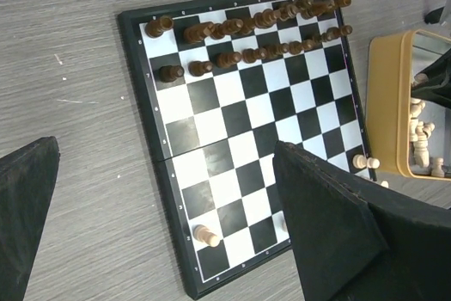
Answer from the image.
fingertips—the board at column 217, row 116 distance (meters)? -> 0.232 m.
